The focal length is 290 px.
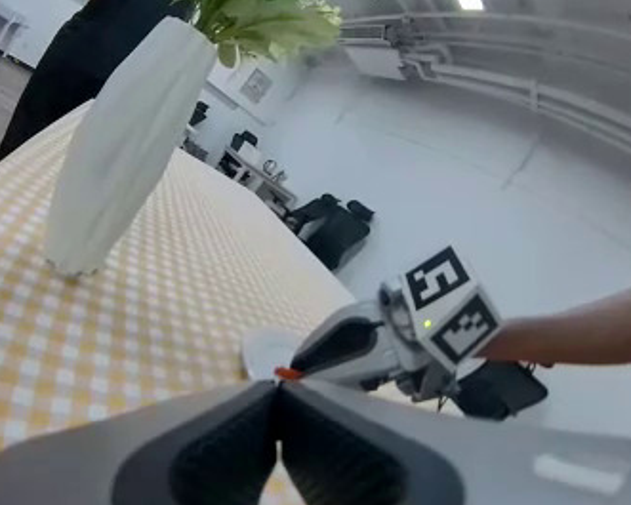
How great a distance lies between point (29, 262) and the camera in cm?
15.5

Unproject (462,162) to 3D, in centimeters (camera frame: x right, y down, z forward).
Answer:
(150.3, -88.2, 273.9)

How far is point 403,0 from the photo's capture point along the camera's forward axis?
8.128 feet

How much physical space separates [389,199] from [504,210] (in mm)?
1144

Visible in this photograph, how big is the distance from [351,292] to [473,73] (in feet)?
7.99

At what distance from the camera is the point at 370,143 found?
11.482 feet

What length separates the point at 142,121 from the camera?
0.15 metres

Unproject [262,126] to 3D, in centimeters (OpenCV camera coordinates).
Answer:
(-97.3, -241.0, 510.0)

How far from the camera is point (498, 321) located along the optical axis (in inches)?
9.04

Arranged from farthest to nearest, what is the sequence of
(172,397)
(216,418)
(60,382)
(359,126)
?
(359,126) > (172,397) > (60,382) > (216,418)

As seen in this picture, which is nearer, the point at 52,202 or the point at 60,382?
the point at 60,382

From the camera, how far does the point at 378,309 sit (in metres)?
0.30

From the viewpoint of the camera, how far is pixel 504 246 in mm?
2293

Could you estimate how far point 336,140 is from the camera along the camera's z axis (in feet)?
12.67

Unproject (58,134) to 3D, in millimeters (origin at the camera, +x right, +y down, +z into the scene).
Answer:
(-440, -205, 353)

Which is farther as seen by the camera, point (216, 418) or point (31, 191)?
point (31, 191)

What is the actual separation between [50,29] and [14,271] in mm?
5264

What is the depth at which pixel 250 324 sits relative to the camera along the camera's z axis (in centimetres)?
32.6

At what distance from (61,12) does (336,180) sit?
4758 mm

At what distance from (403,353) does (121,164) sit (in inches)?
10.62

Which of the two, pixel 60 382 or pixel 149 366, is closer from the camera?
pixel 60 382

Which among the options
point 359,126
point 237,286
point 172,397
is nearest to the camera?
point 172,397

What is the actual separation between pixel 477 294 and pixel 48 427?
289mm
